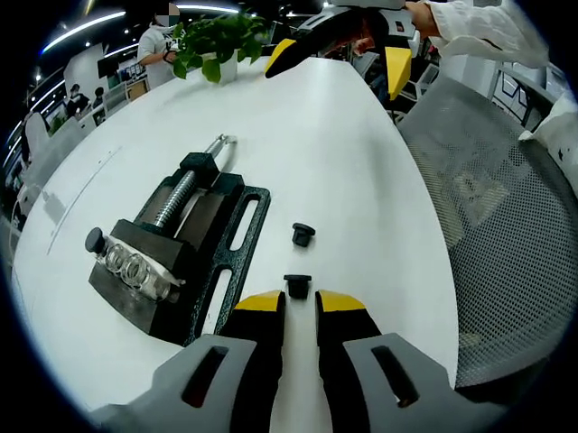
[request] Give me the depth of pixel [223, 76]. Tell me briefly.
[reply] About 0.489 m.
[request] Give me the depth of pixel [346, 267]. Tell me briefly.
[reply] About 0.141 m.
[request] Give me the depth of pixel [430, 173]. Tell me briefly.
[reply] About 0.225 m.
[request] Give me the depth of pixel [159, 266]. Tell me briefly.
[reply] About 0.086 m.
